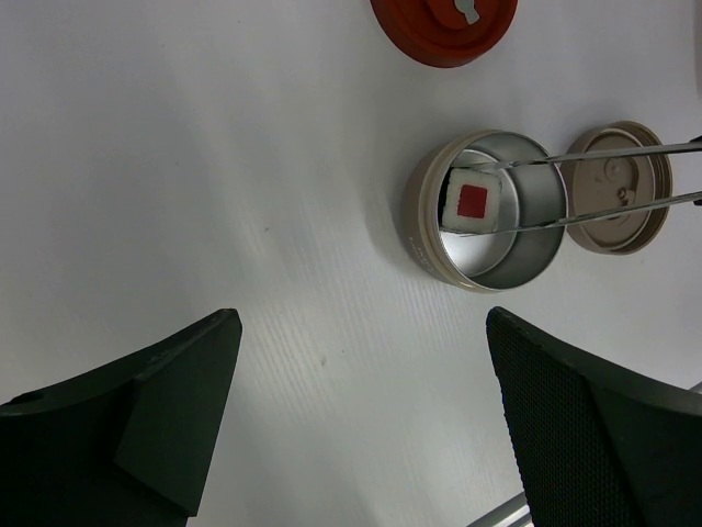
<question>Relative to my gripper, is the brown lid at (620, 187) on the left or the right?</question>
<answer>right</answer>
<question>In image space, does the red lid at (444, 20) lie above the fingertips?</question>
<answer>yes</answer>
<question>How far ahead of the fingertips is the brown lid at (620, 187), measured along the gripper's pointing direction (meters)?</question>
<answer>0.22 m</answer>
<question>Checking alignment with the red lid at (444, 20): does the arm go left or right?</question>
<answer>right</answer>
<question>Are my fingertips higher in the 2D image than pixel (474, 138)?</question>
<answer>no</answer>
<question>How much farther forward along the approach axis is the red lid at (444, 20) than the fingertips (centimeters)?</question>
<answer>25 cm</answer>
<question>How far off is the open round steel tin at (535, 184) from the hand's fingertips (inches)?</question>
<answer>9 in</answer>
